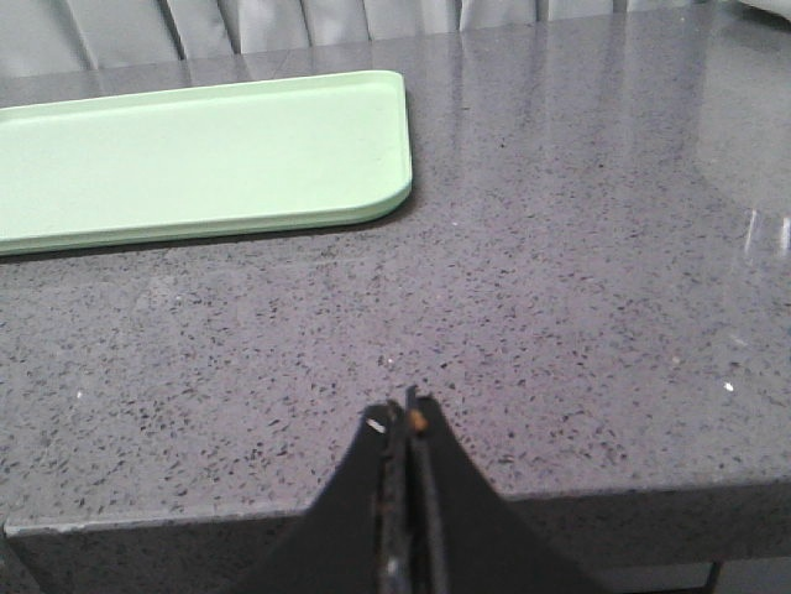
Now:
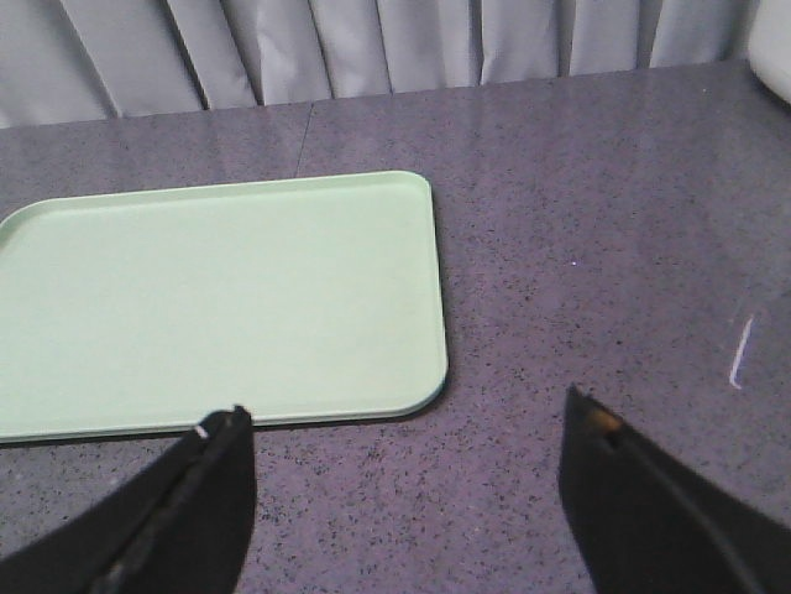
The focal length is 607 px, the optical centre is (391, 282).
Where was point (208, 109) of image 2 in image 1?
[184, 59]
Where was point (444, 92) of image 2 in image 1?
[422, 36]
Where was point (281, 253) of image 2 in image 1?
[243, 130]
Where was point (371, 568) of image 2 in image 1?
[314, 331]
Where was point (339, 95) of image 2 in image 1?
[317, 43]
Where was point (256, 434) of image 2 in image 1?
[195, 247]
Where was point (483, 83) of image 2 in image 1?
[462, 29]
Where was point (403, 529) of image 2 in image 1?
[355, 301]
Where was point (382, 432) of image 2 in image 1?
[338, 238]
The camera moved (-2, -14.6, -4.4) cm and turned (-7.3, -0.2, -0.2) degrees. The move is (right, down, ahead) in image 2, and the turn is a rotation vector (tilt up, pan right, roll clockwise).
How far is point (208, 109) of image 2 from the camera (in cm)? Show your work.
In image 1: (184, 59)
Lens distortion: small
Corrected for the turn = (184, 59) rotated by (7.3, 0.2, 0.2) degrees = (175, -34)
Shift in y = -34 - 109 = -143 px
Pixels from centre = -34 - 282 = -316 px
Depth = (focal length · move down - pixels from centre · move ahead) / shift = (607 · (-14.6) - (-316) · (-4.4)) / (-143) = (-8862.2 - 1390.4) / (-143) = -10252.6 / (-143) = 71.7 cm
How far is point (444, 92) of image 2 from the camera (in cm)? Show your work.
In image 1: (422, 36)
Lens distortion: small
Corrected for the turn = (422, 36) rotated by (7.3, 0.2, 0.2) degrees = (427, -59)
Shift in y = -59 - 92 = -151 px
Pixels from centre = -59 - 282 = -341 px
Depth = (focal length · move down - pixels from centre · move ahead) / shift = (607 · (-14.6) - (-341) · (-4.4)) / (-151) = (-8862.2 - 1500.4) / (-151) = -10362.6 / (-151) = 68.6 cm
